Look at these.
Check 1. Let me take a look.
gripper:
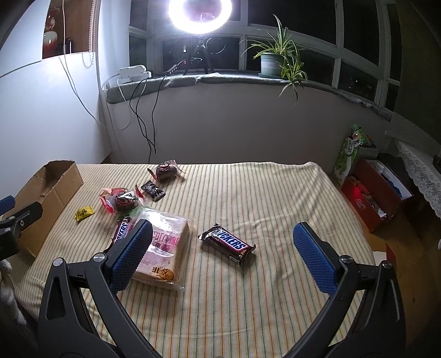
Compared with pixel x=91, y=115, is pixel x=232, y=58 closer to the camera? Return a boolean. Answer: False
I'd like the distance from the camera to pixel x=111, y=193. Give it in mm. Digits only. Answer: 287
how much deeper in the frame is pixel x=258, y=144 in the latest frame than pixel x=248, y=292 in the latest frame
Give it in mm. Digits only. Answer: 536
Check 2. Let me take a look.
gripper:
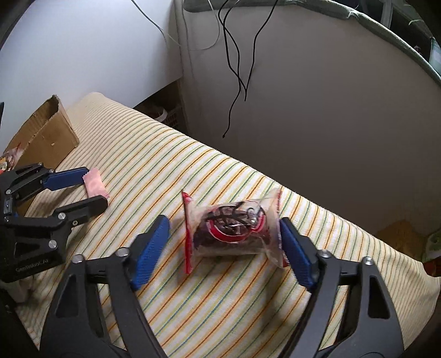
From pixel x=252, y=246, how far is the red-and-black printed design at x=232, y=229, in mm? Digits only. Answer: 18
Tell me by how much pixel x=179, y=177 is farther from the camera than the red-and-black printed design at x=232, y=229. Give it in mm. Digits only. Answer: 56
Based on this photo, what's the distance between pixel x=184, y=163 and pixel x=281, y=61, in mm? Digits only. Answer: 335
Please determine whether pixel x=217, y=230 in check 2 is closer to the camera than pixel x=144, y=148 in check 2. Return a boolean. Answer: True
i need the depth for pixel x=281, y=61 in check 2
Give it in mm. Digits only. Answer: 304
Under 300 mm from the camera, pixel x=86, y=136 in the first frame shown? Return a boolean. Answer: False
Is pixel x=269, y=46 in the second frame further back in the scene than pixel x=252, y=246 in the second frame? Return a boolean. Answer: True
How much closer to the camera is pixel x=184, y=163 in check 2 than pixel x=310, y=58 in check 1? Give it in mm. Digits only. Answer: 900
